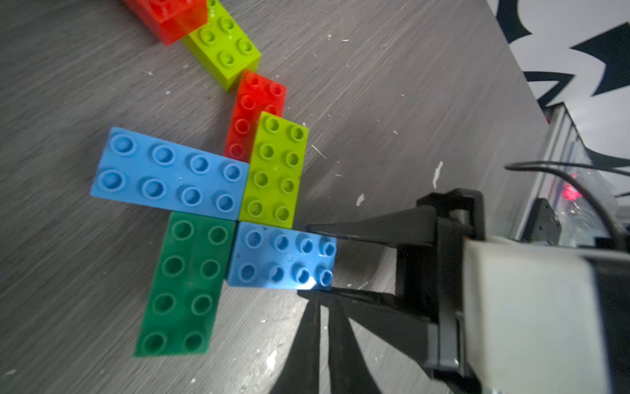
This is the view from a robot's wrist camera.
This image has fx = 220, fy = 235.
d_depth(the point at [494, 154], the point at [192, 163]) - 203 millimeters
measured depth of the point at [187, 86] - 153 millimeters
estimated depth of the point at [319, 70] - 201 millimeters
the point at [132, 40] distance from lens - 141 millimeters
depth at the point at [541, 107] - 460 millimeters
